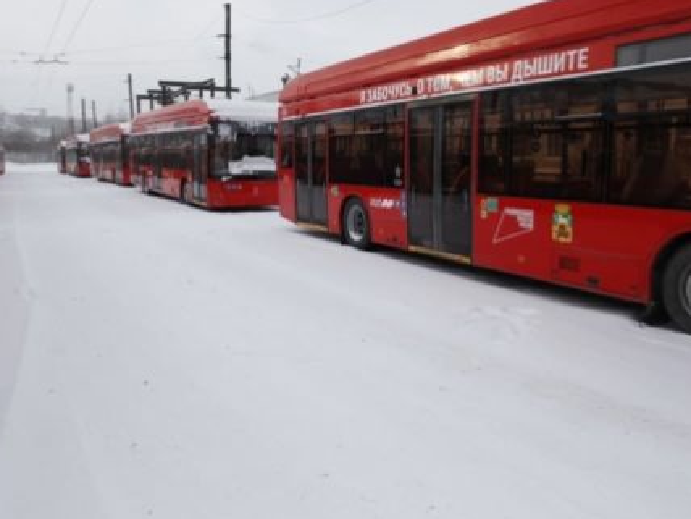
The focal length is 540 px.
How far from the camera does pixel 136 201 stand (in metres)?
19.5

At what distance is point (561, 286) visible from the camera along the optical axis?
7.15 m

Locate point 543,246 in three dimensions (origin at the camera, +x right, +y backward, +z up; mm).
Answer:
(2283, -6275, 153)

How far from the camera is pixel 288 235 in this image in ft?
38.1

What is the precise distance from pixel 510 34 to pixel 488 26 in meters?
0.47

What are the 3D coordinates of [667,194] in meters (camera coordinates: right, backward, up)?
(3.01, -5.04, 0.61)

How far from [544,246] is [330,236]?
5971 mm

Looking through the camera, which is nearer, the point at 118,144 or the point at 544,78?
the point at 544,78

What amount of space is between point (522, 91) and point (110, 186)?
26366 millimetres

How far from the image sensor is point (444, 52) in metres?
7.38

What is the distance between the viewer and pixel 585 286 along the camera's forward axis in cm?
592

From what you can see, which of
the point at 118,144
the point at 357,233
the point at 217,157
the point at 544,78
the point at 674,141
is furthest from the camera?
the point at 118,144

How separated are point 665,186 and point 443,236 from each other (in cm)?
317

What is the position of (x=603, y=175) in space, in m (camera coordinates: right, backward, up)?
(2.66, -5.57, 0.87)

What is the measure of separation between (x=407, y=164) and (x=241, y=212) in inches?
349

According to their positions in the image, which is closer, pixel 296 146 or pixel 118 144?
pixel 296 146

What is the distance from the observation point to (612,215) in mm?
5513

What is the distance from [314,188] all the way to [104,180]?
89.5 ft

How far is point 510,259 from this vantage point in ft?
22.0

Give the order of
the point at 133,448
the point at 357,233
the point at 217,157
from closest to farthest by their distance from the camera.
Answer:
the point at 133,448
the point at 357,233
the point at 217,157

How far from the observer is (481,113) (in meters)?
6.85

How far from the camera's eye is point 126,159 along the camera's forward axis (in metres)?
28.5

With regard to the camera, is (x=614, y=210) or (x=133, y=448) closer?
(x=133, y=448)
